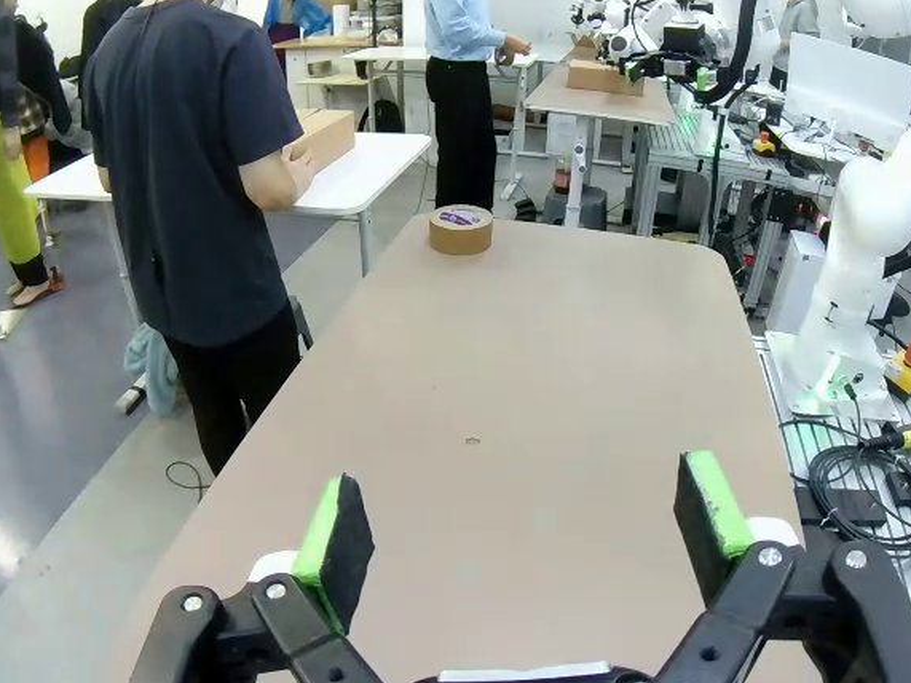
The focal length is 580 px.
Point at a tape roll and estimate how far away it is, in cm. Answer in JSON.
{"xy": [461, 228], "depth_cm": 94.9}
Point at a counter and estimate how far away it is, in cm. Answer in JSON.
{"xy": [532, 401], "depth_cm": 66.3}
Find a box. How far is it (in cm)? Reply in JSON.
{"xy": [324, 136], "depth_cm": 134.0}
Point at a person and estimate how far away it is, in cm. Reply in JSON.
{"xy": [193, 160], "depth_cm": 81.5}
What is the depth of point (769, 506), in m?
0.522
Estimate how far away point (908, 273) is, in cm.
295.7
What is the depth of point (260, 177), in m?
0.845
